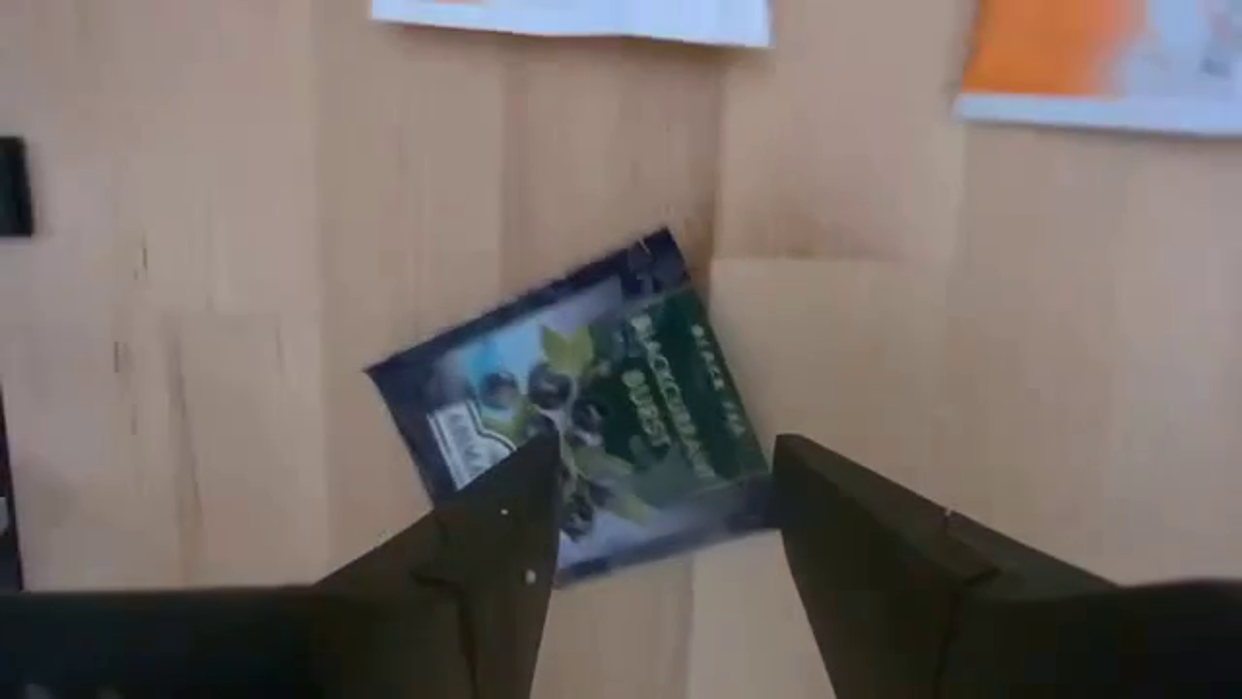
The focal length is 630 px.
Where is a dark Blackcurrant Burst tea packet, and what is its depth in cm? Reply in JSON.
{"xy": [588, 362], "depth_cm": 12.7}
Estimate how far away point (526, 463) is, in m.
0.091
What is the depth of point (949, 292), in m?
0.122
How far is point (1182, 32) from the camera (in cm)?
10.7
